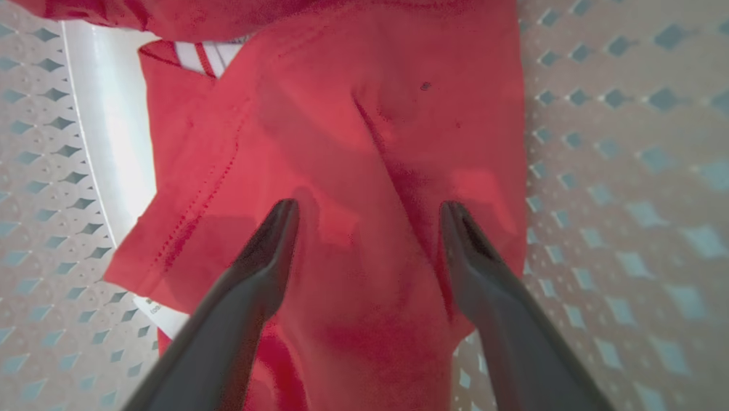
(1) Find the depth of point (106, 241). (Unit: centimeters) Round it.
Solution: ~15 centimeters
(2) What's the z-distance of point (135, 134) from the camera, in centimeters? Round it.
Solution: ~16 centimeters
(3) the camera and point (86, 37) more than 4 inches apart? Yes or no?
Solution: yes
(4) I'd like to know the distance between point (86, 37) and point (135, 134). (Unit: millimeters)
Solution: ~43 millimeters
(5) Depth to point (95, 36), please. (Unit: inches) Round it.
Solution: ~6 inches
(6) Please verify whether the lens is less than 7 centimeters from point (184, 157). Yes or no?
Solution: no
